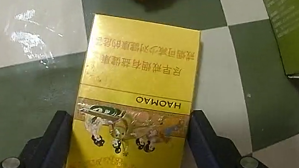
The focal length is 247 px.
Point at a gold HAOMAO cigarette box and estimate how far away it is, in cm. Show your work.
Position in the image: (135, 111)
Opposite edges: (75, 108), (187, 129)
Size in pixels = √((187 - 75)² + (129 - 108)²) = 114 px
True size ≈ 5.7 cm
Distance from the camera = focal length · true size / size in pixels = 247 · 5.7 / 114 = 12.4 cm
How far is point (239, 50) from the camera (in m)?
0.15
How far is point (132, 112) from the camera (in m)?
0.12
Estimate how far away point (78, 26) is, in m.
0.15
